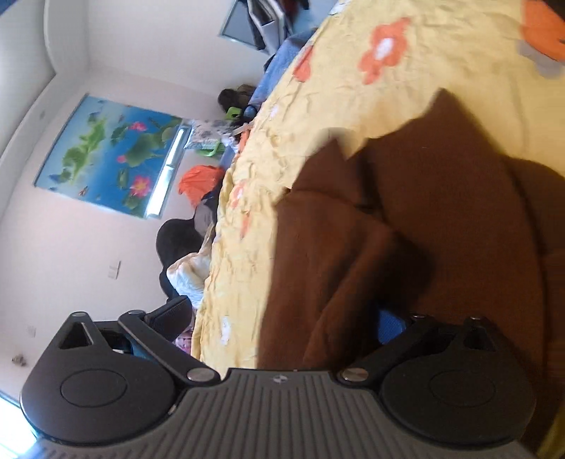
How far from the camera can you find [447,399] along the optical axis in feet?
0.140

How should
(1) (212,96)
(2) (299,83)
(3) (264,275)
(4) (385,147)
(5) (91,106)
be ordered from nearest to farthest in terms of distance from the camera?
(4) (385,147) → (3) (264,275) → (2) (299,83) → (5) (91,106) → (1) (212,96)

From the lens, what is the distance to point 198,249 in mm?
1136

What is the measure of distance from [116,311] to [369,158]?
7.867 ft

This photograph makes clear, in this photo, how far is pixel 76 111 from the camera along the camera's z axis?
2094mm

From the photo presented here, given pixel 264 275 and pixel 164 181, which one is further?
pixel 164 181

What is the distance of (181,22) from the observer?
185.7 centimetres

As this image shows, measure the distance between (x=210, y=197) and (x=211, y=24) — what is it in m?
2.052

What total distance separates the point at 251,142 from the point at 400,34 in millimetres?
638

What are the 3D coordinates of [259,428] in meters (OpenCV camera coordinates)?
(-0.004, 0.037, 0.042)

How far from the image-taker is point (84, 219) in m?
1.954

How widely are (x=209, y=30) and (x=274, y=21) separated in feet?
3.845

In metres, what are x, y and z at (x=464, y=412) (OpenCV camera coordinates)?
(0.041, 0.039, 0.037)

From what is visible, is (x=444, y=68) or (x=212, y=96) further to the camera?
(x=212, y=96)

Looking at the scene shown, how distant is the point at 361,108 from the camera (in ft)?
0.821

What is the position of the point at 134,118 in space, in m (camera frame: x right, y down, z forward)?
(-1.620, -1.337, 2.406)

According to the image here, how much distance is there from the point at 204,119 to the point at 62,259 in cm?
216.0

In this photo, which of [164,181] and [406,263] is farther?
[164,181]

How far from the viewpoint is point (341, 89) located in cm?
30.8

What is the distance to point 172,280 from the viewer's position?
0.945 m

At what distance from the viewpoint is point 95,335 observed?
0.067 metres

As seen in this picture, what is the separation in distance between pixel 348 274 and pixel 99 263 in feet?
8.034

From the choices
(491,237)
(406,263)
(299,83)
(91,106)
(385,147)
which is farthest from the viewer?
(91,106)
